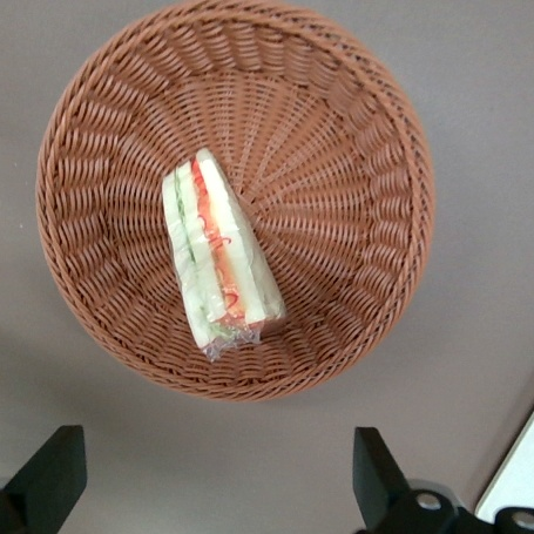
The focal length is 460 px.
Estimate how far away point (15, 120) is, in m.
0.377
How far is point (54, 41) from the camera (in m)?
0.359
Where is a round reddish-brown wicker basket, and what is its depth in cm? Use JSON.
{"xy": [371, 140], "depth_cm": 33.4}
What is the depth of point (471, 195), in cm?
36.8
